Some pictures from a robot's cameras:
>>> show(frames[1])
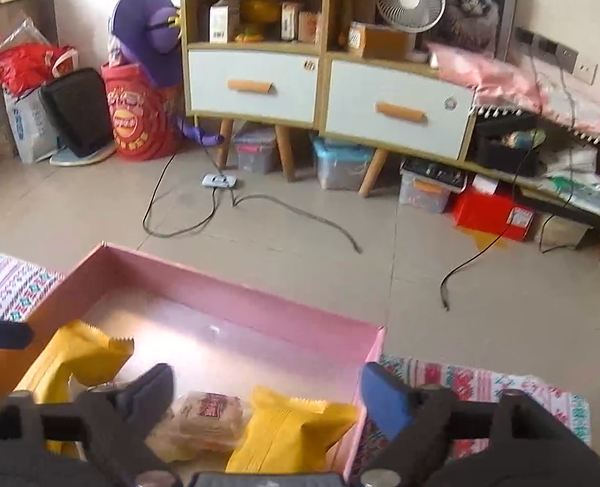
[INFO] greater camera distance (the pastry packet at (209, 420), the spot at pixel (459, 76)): The spot at pixel (459, 76).
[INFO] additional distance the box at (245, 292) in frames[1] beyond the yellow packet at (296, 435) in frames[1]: 10.1 cm.
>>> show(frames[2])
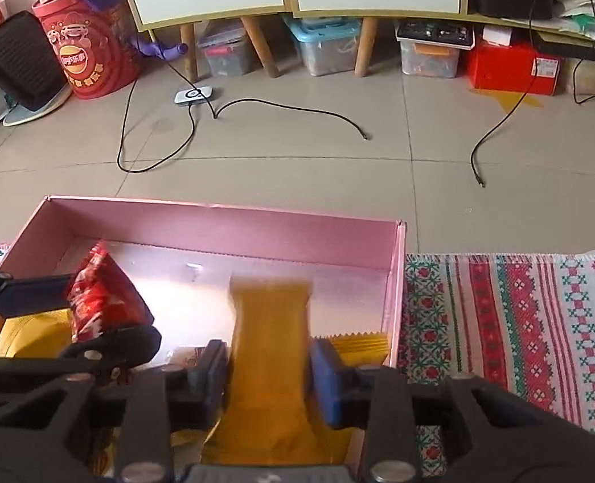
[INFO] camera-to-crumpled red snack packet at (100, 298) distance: 17.3 cm.
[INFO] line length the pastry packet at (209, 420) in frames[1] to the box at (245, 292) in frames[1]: 10.6 cm.
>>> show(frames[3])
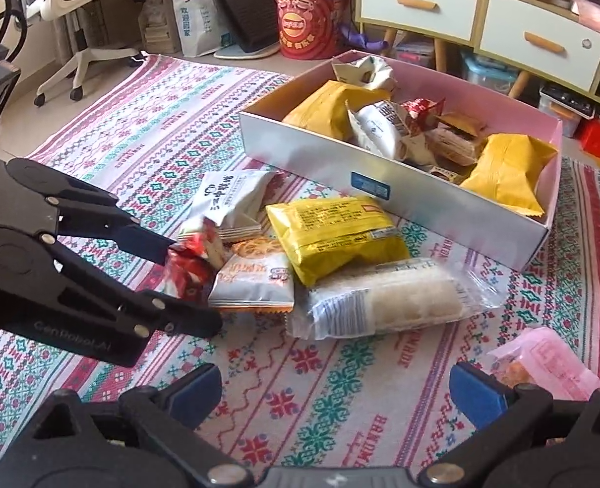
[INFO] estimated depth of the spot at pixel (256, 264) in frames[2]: 26.5 cm.
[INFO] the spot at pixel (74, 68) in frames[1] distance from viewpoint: 118.2 cm.
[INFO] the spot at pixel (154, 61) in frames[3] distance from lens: 50.1 cm.
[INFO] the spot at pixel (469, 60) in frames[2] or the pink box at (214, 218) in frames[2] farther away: The spot at pixel (469, 60) in frames[2].
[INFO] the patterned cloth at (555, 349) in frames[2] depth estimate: 20.9 cm.
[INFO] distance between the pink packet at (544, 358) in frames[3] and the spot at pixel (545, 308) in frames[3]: 6.4 cm.
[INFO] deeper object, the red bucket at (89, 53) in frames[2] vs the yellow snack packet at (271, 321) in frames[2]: The red bucket.
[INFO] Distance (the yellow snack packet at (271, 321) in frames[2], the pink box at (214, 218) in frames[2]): 12.5 cm.
